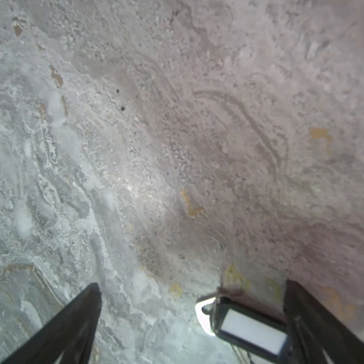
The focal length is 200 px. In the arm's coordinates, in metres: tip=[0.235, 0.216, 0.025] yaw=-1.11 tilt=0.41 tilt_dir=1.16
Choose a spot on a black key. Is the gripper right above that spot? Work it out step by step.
Black key: at (252, 335)
Spot straight below the gripper: (196, 274)
Error right in the image: about 0.030 m
Error up in the image: about -0.028 m
Image right, in the arm's axes = (cos(yaw), sin(yaw)) = (cos(-1.11), sin(-1.11)) = (0.445, -0.896)
Image up, in the arm's axes = (-sin(yaw), cos(yaw)) = (0.896, 0.445)
Move = error right * image right + error up * image up = 0.030 * (0.445, -0.896) + (-0.028) * (0.896, 0.445) = (-0.012, -0.039) m
New position = tip + move = (0.235, 0.216) + (-0.012, -0.039) = (0.223, 0.177) m
Length of the move = sqrt((-0.012)^2 + (-0.039)^2) = 0.041 m
Lined up (within 0.02 m)? 0.041 >= 0.02, so no
